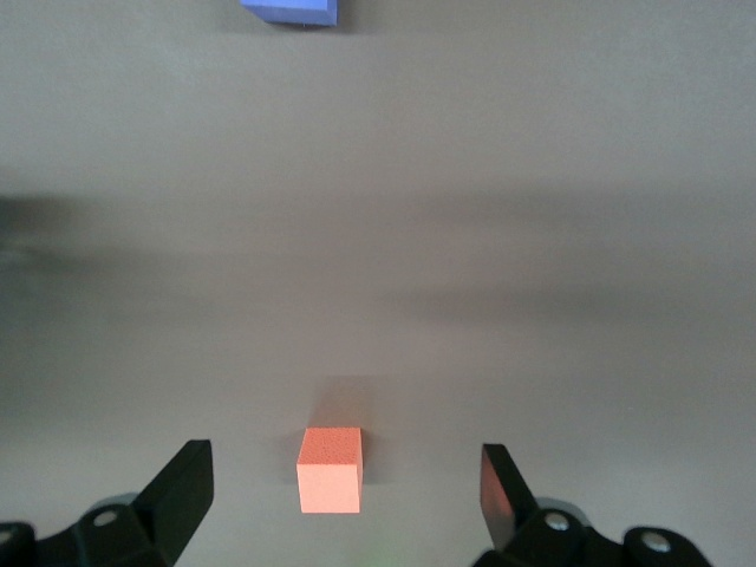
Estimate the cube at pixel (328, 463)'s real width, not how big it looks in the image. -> To fit around the cube at pixel (328, 463), the fingers should spread 6.5cm.
